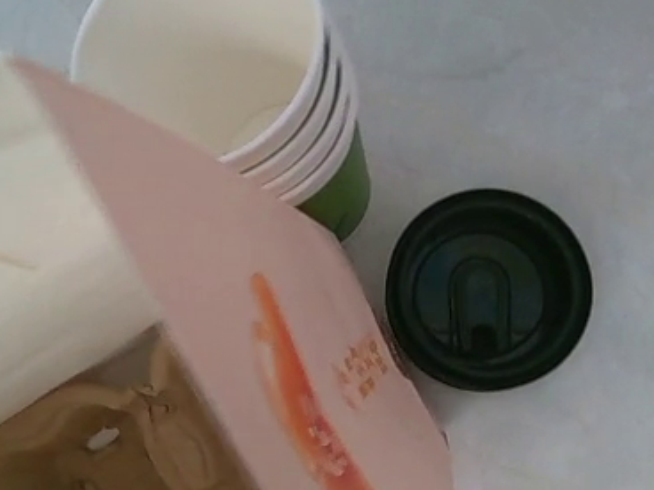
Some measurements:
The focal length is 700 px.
Could you tell me whether the black lid would fit into a gap 4 centimetres wide?
Answer:
No
